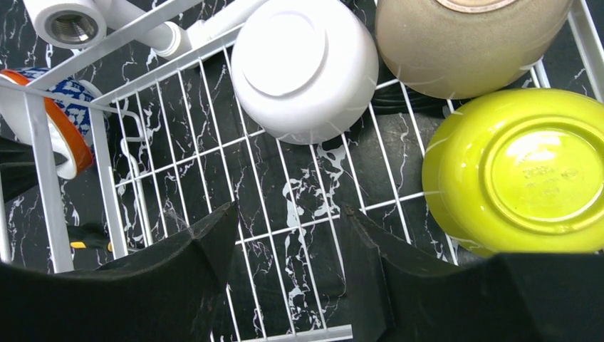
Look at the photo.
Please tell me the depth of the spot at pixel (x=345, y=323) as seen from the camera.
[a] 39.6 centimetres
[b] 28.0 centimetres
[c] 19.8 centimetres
b
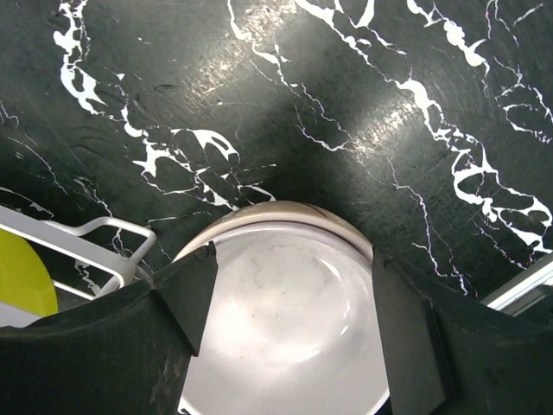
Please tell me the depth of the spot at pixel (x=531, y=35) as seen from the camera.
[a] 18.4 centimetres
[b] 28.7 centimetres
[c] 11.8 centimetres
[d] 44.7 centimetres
a
